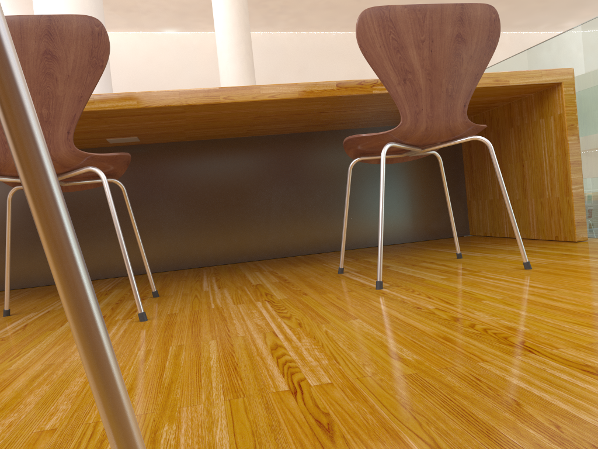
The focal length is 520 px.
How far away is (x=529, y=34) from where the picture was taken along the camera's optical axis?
28.7 ft

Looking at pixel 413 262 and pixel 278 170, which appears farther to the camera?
pixel 278 170

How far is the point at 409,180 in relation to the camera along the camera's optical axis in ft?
8.08

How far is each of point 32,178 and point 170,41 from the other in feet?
26.6

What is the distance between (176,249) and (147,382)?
5.20ft

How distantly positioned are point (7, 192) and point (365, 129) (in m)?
1.57

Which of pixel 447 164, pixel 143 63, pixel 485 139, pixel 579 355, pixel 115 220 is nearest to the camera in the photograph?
pixel 579 355

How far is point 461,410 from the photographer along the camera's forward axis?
519mm

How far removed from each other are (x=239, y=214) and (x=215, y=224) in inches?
4.6

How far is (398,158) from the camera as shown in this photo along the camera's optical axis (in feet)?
5.37

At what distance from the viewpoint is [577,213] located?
1813mm

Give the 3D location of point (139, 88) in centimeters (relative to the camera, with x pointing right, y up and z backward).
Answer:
(-233, 198, -756)

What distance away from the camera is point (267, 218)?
234 cm

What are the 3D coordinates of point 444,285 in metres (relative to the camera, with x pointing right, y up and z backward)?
(0.35, -0.14, -1.24)

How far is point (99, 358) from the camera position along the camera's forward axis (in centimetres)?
20

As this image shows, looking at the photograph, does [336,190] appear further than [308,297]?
Yes

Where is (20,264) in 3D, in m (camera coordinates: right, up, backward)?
(-1.16, -0.17, -2.15)

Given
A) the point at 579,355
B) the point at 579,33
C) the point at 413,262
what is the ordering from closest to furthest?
the point at 579,355 → the point at 413,262 → the point at 579,33

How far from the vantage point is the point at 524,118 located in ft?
6.64

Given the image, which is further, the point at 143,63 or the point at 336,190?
the point at 143,63

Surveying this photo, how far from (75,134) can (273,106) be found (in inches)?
28.6

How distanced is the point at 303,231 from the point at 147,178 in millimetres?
728

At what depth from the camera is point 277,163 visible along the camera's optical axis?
92.2 inches
